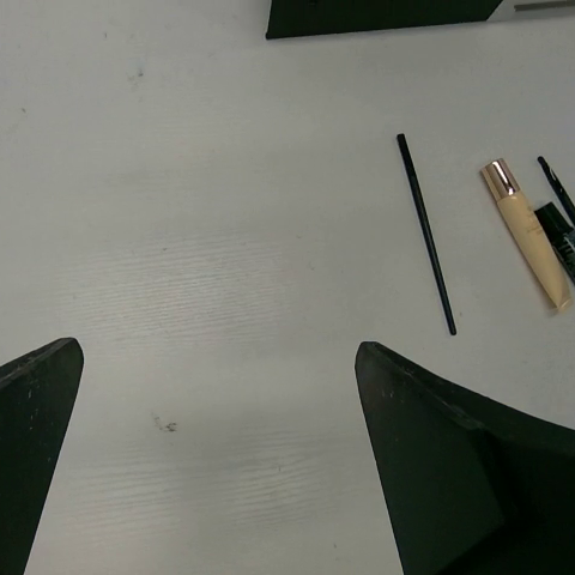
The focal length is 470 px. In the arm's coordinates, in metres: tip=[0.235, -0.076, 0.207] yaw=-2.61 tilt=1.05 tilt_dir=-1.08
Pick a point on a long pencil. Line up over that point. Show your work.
Long pencil: pixel (427, 234)
Where the gripper would land: (213, 362)
Offset right in the picture ~ 0.163 m
Offset up in the picture ~ 0.098 m
Picture right, in the arm's axes = (cos(yaw), sin(yaw)) = (cos(-2.61), sin(-2.61)) = (-0.862, -0.507)
Picture up, in the arm's axes = (-sin(yaw), cos(yaw)) = (0.507, -0.862)
Move = offset right * picture right + offset up * picture up = 0.163 * (-0.862, -0.507) + 0.098 * (0.507, -0.862) = (-0.091, -0.167) m
Target = tip + move = (0.235, -0.076) + (-0.091, -0.167) = (0.144, -0.243) m
Distance to move = sqrt((-0.091)**2 + (-0.167)**2) = 0.190 m
Lined up already (within 0.02 m)? 0.190 >= 0.02, so no
